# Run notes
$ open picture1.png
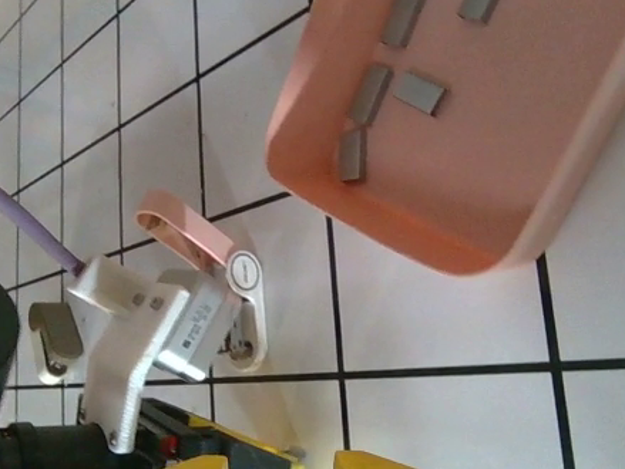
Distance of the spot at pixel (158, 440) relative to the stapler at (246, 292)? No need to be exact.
~0.11 m
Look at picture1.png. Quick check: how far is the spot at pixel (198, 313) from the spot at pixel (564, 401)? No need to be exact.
~0.14 m
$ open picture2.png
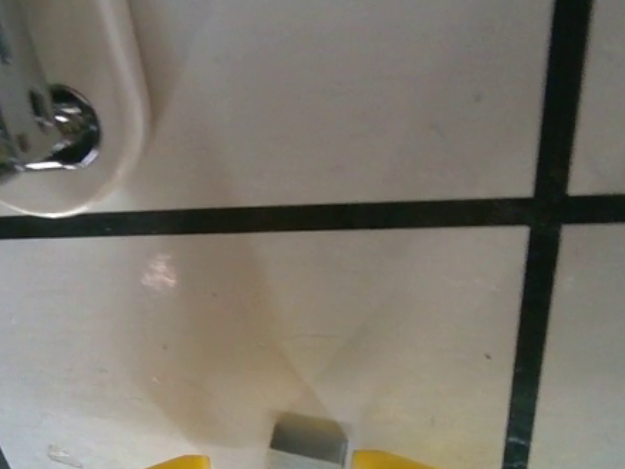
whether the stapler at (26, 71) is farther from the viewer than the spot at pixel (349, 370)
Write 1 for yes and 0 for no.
0
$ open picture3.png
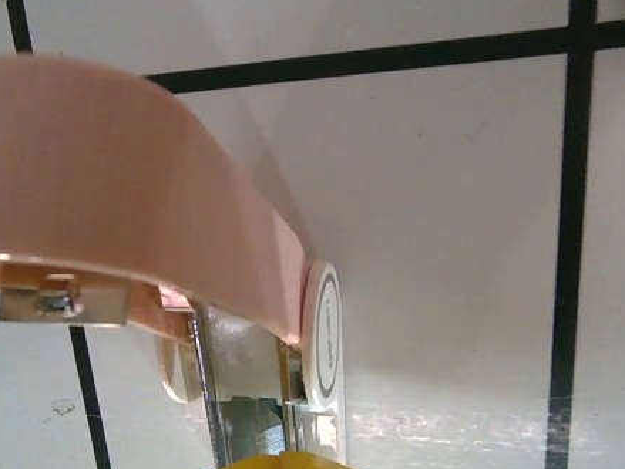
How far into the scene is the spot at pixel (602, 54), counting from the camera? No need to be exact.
~0.09 m
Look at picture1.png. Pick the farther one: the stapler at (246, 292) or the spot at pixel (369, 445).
The stapler at (246, 292)
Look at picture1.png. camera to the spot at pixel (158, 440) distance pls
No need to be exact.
~0.21 m
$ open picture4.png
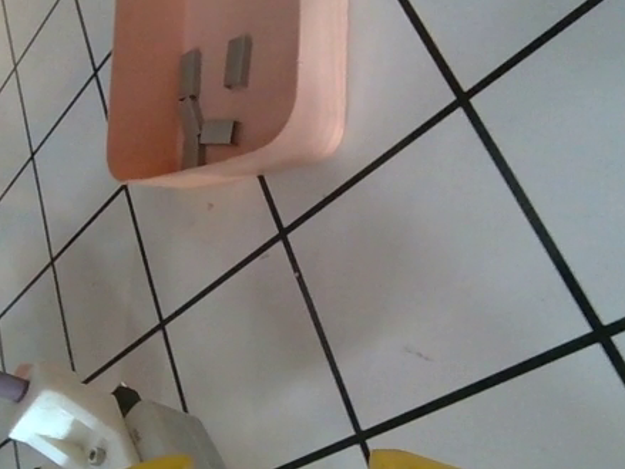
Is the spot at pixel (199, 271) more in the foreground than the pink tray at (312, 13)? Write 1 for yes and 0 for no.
0
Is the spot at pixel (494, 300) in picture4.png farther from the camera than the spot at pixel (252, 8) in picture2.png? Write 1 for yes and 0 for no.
1
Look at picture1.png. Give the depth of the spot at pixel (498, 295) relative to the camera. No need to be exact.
~0.23 m
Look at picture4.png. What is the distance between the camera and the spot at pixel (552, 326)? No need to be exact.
~0.19 m
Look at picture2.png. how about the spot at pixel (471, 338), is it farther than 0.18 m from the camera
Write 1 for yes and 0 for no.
0
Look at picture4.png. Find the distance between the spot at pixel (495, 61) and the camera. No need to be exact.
~0.22 m
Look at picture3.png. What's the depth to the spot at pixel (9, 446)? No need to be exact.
~0.13 m
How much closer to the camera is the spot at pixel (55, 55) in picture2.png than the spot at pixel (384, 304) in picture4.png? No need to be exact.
0.17 m
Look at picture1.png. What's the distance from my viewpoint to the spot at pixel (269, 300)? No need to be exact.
~0.31 m
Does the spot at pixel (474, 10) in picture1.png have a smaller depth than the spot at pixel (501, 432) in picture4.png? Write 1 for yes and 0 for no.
0
